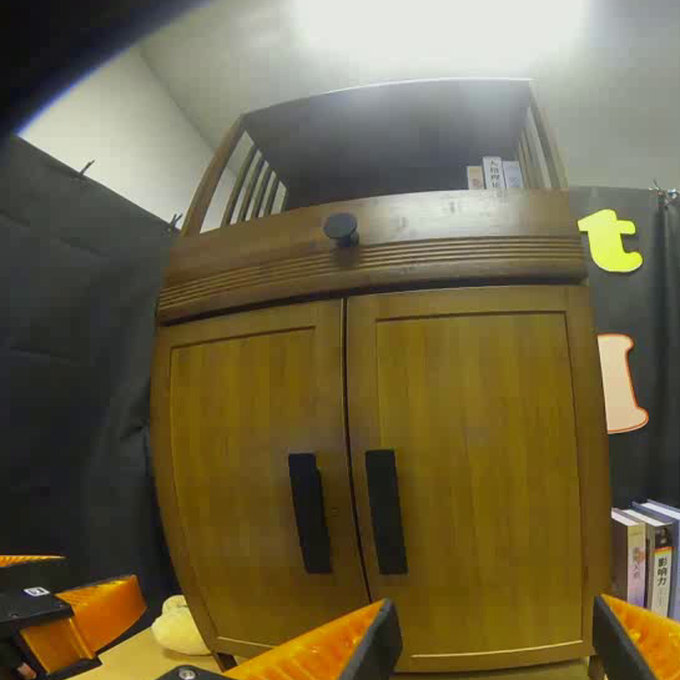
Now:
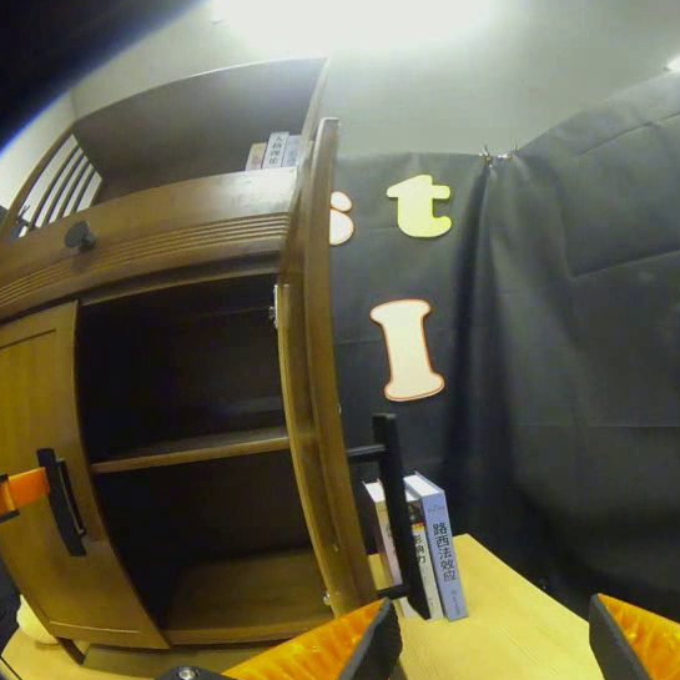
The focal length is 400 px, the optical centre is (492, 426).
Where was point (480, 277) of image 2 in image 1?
[674, 313]
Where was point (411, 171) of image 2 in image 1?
[593, 205]
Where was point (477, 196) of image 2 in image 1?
[659, 232]
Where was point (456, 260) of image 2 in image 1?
[650, 295]
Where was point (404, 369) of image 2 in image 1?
[614, 403]
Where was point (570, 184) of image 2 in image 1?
out of view
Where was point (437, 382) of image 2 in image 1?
[642, 416]
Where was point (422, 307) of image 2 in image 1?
[625, 342]
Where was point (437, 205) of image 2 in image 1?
[625, 240]
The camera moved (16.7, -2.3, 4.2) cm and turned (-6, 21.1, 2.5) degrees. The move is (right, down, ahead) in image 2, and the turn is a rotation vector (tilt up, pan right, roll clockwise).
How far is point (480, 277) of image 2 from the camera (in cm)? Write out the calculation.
Match in image 1: (674, 313)
Lens distortion: too large to triangulate
Depth ~ 119.9 cm
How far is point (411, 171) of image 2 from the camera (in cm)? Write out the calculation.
Match in image 1: (593, 205)
Lens distortion: too large to triangulate
Depth ~ 112.0 cm
